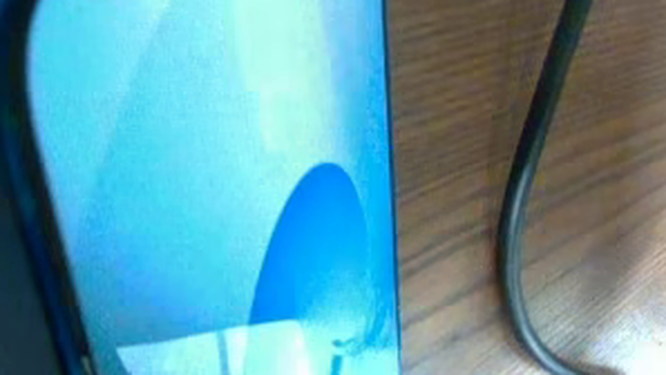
### Tell me how far into the scene pixel column 597, row 338 sits, measured from the camera. Round it.
9 inches

### What's the z-distance of pixel column 564, row 215 from the camera? Round it.
7 inches

### From the camera, how far is pixel column 177, row 150? Round it.
3 inches

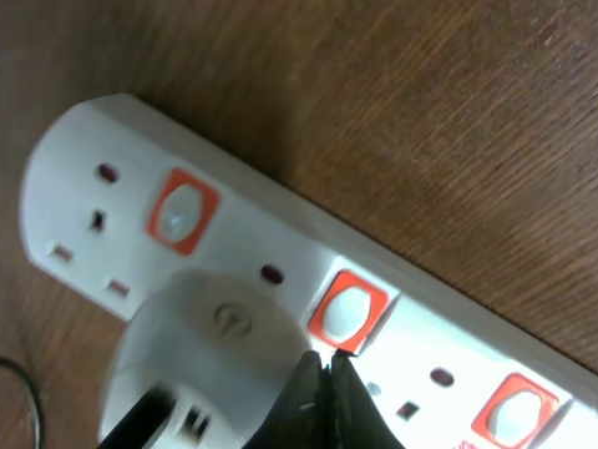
### Tell me how far into the scene pixel column 168, row 167 sits, measured from the camera. Round it.
5 inches

### What's the z-distance of pixel column 379, row 352 from the camera? Round it.
4 inches

### From the camera, how far is pixel column 568, row 232? Round it.
4 inches

